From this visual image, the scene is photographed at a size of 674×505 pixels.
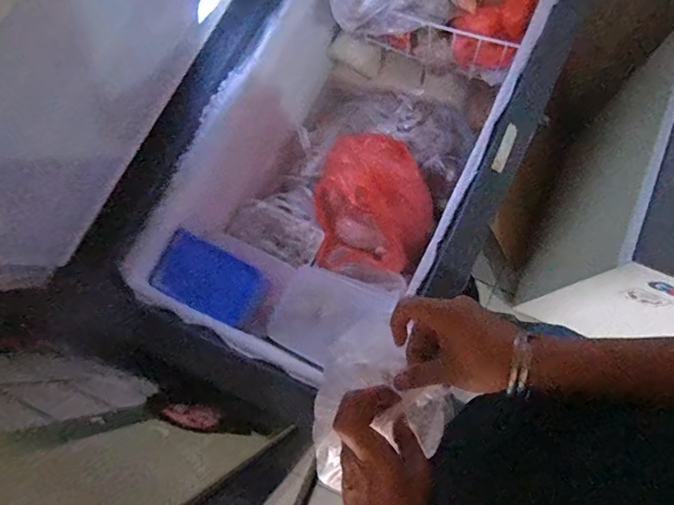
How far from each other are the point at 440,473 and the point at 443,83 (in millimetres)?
946

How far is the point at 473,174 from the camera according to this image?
2.528ft

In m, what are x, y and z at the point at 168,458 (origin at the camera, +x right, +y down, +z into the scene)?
(-0.186, 0.230, 0.524)

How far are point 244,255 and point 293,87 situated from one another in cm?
45.0

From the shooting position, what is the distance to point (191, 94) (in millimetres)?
883

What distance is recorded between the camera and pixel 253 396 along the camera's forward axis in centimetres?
71.3

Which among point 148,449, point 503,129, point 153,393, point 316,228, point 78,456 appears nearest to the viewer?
point 78,456

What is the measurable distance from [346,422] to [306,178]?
2.762ft

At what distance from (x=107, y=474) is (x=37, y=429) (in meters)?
0.076

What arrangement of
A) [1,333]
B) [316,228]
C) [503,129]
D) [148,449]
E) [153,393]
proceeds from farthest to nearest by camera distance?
[316,228] → [503,129] → [153,393] → [1,333] → [148,449]

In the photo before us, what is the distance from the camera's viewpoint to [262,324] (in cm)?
88.9

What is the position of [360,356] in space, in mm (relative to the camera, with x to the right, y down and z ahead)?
(30, 130, 568)

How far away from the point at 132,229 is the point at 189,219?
0.422 ft

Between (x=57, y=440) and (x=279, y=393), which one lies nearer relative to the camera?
(x=57, y=440)

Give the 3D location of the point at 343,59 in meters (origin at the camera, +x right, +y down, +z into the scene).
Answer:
(0.020, -0.481, 1.152)

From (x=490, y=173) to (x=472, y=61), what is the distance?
13.06 inches

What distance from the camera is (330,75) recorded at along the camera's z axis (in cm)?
115.6

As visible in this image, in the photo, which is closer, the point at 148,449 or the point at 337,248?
the point at 148,449

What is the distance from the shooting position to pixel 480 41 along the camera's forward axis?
89.6cm

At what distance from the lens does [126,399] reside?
1.975ft

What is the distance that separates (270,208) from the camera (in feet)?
3.467

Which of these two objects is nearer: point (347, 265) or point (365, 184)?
point (365, 184)

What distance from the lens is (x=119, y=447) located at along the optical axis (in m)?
0.487
